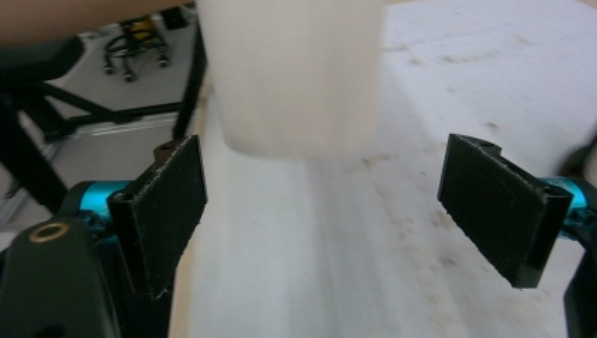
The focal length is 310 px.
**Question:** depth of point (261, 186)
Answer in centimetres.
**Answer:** 25.0

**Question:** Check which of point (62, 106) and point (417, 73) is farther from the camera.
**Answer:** point (62, 106)

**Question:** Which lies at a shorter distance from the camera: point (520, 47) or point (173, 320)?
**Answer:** point (173, 320)

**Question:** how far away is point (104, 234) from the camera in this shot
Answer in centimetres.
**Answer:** 7.1

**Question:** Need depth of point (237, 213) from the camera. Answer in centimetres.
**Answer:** 23.4

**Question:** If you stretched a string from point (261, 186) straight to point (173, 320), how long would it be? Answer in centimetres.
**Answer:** 11.1

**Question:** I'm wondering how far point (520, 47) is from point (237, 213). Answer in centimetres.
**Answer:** 36.9

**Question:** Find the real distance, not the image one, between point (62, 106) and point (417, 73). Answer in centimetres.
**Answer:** 199.0

